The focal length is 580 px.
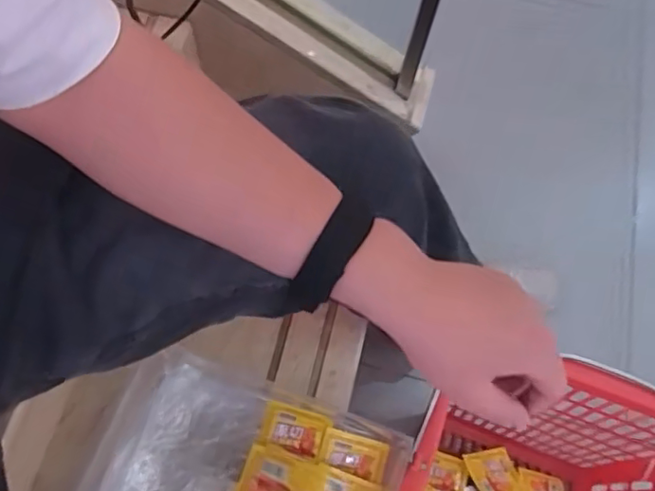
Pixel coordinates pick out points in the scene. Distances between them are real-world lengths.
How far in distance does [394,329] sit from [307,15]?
0.45 m

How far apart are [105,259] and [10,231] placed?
0.06m

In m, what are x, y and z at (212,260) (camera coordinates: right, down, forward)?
(-0.086, 0.011, 0.424)

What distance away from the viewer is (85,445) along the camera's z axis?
63.6cm

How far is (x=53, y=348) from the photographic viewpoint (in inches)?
15.90

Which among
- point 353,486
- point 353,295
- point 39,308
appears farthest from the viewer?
point 353,486

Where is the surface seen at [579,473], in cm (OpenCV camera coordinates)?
(33.6, 30.6, 80.5)

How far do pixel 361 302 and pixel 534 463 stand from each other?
60.9 centimetres

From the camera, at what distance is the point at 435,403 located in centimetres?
55.3

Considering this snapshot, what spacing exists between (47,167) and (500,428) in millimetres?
683

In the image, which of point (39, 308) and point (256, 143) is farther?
point (39, 308)

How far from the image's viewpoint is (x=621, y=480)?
29.71 inches

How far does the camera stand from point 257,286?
44.4 centimetres

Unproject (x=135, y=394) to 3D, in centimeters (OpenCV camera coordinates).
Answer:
(-20.5, 15.8, 60.2)

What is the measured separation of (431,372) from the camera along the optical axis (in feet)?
1.18

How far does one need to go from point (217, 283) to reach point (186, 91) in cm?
15.8

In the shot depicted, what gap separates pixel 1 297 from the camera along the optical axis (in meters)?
0.38

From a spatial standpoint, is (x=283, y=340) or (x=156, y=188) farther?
(x=283, y=340)

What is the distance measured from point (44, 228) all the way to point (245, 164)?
15.3 cm

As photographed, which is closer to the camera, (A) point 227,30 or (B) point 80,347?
(B) point 80,347

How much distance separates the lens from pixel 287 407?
59.1 cm

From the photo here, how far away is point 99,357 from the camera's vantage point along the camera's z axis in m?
0.42

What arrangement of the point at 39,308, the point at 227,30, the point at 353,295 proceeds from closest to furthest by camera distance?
the point at 353,295 → the point at 39,308 → the point at 227,30
